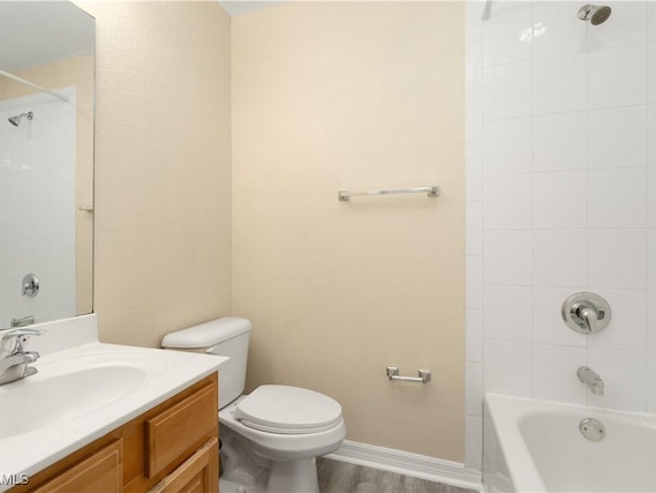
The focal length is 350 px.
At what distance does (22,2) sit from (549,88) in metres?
1.96

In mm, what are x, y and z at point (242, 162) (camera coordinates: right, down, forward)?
(-500, -492, 2004)

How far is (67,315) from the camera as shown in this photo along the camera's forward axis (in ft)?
3.66

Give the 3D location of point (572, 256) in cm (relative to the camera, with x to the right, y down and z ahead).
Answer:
(105, 4, 151)

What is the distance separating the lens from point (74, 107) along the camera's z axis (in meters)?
1.14

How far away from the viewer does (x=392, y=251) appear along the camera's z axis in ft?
5.73

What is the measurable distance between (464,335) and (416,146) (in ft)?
3.08

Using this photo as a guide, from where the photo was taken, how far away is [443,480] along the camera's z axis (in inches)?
65.0

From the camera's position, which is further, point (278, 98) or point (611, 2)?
point (278, 98)

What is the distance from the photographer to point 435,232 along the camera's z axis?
1.68m

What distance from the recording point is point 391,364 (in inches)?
68.8

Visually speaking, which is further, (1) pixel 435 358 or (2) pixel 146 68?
(1) pixel 435 358

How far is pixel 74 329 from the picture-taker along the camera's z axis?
1.12m

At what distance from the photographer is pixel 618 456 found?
1.40m

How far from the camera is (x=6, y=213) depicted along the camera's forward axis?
3.16ft

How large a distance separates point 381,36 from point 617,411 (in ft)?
6.58

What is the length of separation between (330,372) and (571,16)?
1.97 metres

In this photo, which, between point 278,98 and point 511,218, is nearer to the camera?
point 511,218

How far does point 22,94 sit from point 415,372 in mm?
1861

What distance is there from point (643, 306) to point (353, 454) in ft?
4.80

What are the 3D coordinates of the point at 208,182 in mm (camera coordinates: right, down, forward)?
(-627, -331, 1784)
